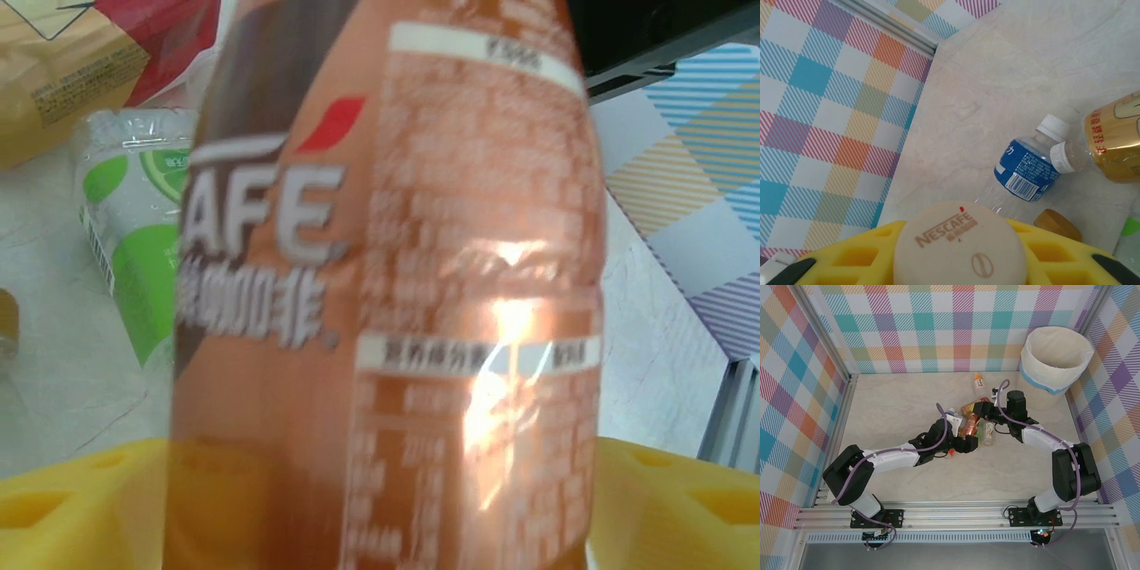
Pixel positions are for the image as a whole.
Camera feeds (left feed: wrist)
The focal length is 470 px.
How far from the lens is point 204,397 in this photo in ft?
0.202

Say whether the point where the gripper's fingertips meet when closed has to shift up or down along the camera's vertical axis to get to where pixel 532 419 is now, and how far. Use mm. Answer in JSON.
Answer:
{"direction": "up", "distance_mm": 18}

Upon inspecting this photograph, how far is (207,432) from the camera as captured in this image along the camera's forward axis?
6.1 centimetres

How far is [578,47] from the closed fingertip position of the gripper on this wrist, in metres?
0.102

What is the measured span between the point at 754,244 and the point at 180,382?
60.7 centimetres

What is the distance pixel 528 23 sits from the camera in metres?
0.063

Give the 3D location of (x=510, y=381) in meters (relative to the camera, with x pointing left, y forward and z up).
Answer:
(-0.017, 0.059, -0.012)

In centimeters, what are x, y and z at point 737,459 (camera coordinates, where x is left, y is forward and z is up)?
(-33.4, 42.3, -15.9)

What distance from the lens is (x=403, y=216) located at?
0.056 m

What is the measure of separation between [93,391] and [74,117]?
11.4 cm

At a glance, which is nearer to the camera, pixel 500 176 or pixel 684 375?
pixel 500 176

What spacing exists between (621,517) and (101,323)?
196 mm

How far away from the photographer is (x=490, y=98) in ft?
0.199

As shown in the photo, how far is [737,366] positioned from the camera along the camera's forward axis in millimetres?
525

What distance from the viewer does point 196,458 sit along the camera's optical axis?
2.42 inches

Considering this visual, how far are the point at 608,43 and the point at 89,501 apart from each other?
127mm

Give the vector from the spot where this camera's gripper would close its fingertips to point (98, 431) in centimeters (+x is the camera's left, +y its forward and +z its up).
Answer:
(10.6, 8.5, -2.1)

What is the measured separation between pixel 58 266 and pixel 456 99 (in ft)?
0.650

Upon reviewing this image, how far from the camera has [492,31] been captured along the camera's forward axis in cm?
6.0

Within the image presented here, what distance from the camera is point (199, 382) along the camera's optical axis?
0.062m

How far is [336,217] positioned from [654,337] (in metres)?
0.471

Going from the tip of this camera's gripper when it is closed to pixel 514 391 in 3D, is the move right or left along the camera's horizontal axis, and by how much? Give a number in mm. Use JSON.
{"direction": "right", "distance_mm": 17}

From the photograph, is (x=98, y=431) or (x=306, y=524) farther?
(x=98, y=431)

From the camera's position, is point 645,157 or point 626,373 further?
point 645,157

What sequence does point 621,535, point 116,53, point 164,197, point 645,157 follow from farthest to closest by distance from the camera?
point 645,157
point 116,53
point 164,197
point 621,535

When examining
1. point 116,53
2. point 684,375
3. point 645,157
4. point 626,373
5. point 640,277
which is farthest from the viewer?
point 645,157

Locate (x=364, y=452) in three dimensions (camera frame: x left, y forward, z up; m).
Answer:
(0.001, 0.054, -0.019)
